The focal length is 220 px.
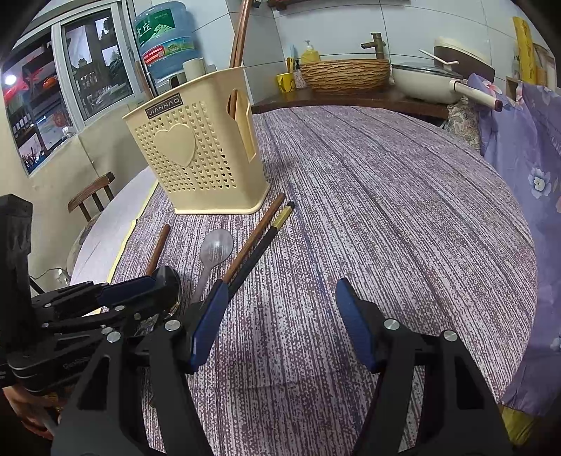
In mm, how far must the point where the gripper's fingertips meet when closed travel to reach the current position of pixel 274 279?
43

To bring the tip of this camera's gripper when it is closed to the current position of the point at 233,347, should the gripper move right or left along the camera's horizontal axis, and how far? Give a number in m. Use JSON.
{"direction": "left", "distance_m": 0.035}

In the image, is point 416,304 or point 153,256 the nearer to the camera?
point 416,304

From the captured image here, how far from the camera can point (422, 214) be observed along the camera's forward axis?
186mm

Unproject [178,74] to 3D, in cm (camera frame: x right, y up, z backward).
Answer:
(-40.8, 60.4, -62.6)

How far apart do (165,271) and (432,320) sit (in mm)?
211

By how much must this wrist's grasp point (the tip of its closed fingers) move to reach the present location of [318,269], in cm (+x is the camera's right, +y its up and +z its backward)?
(2.9, 0.2, -4.0)

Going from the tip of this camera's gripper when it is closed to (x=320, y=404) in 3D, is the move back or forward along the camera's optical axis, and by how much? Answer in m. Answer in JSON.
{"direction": "back", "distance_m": 0.035}

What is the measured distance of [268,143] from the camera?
0.40m

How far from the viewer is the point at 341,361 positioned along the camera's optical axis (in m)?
0.11

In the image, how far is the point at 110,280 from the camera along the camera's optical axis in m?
0.20

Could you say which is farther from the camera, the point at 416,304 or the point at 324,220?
the point at 324,220

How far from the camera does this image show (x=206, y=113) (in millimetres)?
163

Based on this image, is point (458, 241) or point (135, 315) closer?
point (135, 315)

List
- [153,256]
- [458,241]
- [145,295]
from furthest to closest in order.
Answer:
[153,256], [458,241], [145,295]

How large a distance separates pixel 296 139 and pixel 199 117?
0.820 ft

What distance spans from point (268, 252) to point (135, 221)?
24.9 centimetres

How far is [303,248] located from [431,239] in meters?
0.12

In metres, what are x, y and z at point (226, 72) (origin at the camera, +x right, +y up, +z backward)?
(-0.048, 0.135, -0.150)

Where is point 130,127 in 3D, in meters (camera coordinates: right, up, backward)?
(-0.174, 0.115, -0.185)

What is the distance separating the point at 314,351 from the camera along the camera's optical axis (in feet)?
0.40

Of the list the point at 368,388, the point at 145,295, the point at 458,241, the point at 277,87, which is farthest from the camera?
the point at 277,87

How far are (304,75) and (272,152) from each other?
0.61 metres

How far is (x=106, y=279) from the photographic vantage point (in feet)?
0.69

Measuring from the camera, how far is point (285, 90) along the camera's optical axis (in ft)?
3.13

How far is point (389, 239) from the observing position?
6.87 inches

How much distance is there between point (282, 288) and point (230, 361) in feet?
0.23
